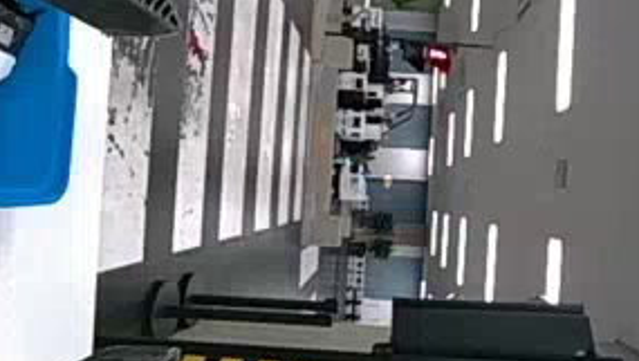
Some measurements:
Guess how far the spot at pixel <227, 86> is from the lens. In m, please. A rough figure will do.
3.18
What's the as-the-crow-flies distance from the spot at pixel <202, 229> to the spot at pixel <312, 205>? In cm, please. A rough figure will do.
350
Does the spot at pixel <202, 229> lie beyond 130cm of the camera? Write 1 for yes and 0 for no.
1
